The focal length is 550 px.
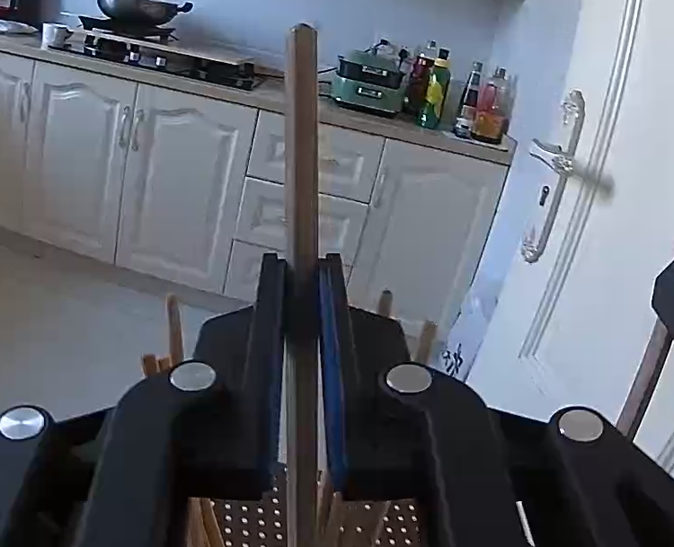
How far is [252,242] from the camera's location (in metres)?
1.768

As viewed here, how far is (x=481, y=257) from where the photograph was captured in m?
1.669

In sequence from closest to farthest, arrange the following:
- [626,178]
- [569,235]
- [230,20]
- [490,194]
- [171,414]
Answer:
1. [171,414]
2. [626,178]
3. [569,235]
4. [490,194]
5. [230,20]

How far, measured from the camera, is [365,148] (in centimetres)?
162.7

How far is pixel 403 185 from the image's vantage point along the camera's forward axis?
167.1cm

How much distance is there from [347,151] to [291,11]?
702mm

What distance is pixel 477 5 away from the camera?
1.864 metres

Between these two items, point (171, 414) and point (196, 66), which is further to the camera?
point (196, 66)

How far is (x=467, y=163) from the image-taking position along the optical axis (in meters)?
1.636

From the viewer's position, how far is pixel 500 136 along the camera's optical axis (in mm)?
1723

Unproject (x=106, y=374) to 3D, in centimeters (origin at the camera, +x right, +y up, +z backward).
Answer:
(-62.0, -30.4, -143.1)

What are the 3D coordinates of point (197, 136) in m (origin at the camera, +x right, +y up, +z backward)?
(-0.428, 0.410, -1.623)

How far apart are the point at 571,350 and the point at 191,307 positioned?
4.701ft

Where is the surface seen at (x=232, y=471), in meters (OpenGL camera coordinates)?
(-0.013, -0.027, -0.071)

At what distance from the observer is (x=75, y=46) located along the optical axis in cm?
164.5

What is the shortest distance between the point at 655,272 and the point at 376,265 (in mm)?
1289

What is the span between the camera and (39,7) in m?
1.848

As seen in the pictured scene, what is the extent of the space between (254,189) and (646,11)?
1318 mm

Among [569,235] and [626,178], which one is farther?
[569,235]

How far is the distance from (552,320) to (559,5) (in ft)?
3.721

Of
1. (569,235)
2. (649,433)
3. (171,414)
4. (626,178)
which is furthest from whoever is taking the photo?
(569,235)

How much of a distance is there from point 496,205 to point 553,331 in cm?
104.9

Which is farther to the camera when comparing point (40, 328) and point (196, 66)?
point (196, 66)
